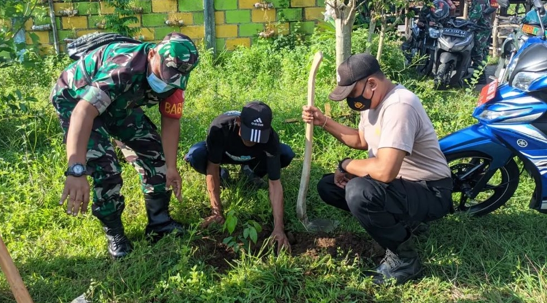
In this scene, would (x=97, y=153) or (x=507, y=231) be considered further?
(x=507, y=231)

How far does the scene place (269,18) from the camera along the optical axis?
6.95 meters

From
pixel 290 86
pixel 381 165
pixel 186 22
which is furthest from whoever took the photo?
pixel 186 22

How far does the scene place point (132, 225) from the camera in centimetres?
322

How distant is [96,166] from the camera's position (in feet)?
8.68

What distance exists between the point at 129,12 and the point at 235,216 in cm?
353

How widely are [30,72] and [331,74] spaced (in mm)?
4286

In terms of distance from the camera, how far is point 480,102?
10.4 ft

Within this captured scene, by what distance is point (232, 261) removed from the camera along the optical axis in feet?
9.56

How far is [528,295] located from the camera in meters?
2.64

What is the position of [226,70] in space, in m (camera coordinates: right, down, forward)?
(-0.71, -1.22, 6.49)

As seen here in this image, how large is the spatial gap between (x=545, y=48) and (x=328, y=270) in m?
2.11

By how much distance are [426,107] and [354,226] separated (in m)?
2.47

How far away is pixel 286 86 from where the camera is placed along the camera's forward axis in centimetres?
565

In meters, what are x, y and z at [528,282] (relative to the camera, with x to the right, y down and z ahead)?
(1.60, 0.82, 2.71)

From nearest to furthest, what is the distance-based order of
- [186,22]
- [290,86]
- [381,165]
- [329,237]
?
[381,165] → [329,237] → [290,86] → [186,22]

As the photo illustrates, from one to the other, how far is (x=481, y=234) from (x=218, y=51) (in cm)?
508

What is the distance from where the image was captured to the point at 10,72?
6.16 m

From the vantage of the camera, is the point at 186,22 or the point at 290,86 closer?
the point at 290,86

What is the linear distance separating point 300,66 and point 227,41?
152 cm

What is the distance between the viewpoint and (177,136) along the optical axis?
2932 mm

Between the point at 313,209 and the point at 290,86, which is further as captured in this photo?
the point at 290,86

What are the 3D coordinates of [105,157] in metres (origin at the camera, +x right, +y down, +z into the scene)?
(-1.04, 0.04, 2.66)
